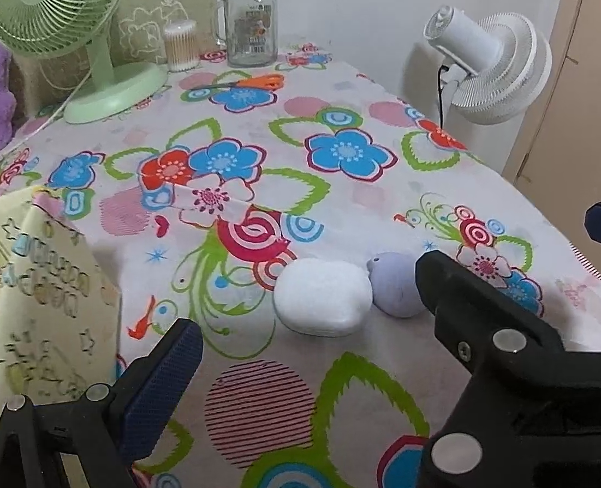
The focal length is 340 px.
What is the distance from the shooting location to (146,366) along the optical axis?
0.09 m

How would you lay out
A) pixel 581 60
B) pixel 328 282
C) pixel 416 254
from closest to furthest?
pixel 328 282 → pixel 416 254 → pixel 581 60

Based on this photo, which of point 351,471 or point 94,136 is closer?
point 351,471

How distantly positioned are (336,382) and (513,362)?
0.13m

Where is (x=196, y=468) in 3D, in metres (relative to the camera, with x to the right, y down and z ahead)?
(-0.055, 0.112, 0.135)

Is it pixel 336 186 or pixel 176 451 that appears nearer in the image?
pixel 176 451

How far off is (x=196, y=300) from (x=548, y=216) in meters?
1.33

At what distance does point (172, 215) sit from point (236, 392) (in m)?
0.15

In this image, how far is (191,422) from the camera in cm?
15.2

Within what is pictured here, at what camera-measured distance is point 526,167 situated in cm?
106.8

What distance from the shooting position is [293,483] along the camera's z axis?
131mm

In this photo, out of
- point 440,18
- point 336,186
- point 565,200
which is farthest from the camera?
point 565,200

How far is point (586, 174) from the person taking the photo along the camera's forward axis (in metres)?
0.80

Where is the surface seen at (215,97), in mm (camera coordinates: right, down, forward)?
(-110, -182, 384)

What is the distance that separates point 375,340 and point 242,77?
39.8cm

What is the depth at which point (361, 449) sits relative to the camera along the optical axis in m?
0.14

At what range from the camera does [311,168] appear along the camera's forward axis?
0.28 meters

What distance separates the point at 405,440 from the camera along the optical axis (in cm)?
14.2

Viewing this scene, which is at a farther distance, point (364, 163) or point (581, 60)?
point (581, 60)

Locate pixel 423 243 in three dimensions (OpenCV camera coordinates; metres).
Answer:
(0.087, 0.000, 0.226)

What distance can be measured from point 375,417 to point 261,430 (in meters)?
0.06

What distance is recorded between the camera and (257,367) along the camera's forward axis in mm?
173

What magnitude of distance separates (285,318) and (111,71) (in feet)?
1.49
